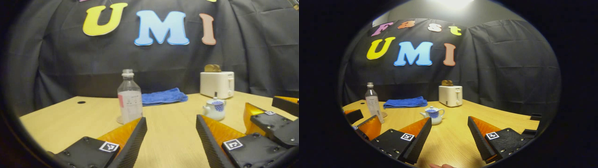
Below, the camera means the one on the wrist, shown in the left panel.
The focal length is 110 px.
what depth is the spot at (81, 89) at
Use cm. 75.8
What is the depth value of the spot at (235, 120), in cm? 26.2
From the camera, how far is the spot at (182, 34), in cm? 69.8
Estimate the camera's range to the spot at (184, 135). Use cm. 27.0
How long would a straight line from the spot at (241, 45) to the spot at (126, 104) be, in cm? 98.2
How much distance separates the camera from the spot at (126, 104), in cm? 28.4
Estimate how far from the lens the spot at (103, 27) is. Use cm. 68.3
